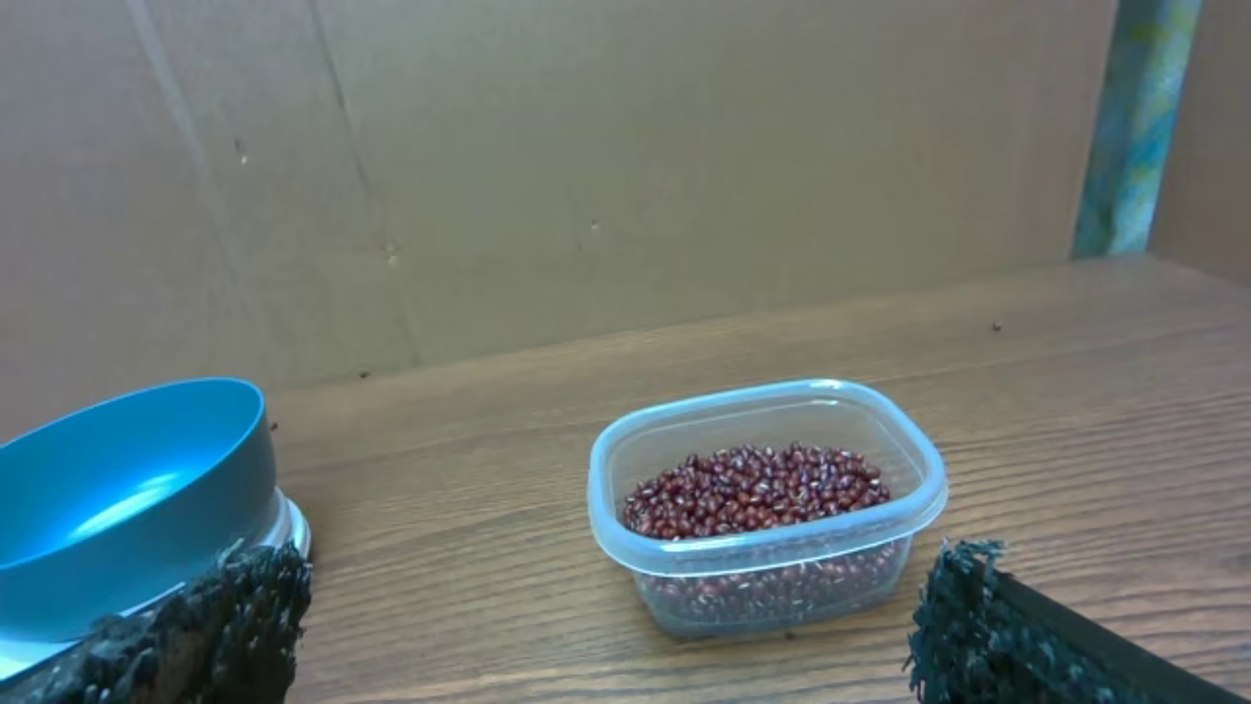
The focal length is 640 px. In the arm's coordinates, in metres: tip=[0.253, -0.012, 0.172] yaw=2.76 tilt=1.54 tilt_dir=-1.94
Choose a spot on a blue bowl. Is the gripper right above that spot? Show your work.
Blue bowl: at (137, 482)
Going straight down, the gripper lands: below the image
Gap right in the image ≈ -0.332 m
Gap up in the image ≈ 0.246 m
Image right, in the arm's axes = (cos(yaw), sin(yaw)) = (cos(2.76), sin(2.76)) = (-0.928, 0.372)
Image up, in the arm's axes = (-sin(yaw), cos(yaw)) = (-0.372, -0.928)
Move = gap right × image right + gap up × image up = -0.332 × (-0.928, 0.372) + 0.246 × (-0.372, -0.928) = (0.217, -0.352) m
Target = tip + move = (0.253, -0.012) + (0.217, -0.352) = (0.470, -0.364) m
Distance to move = √(0.217² + (-0.352)²) = 0.414 m
Lined up (within 0.02 m)? 0.414 ≥ 0.02, so no
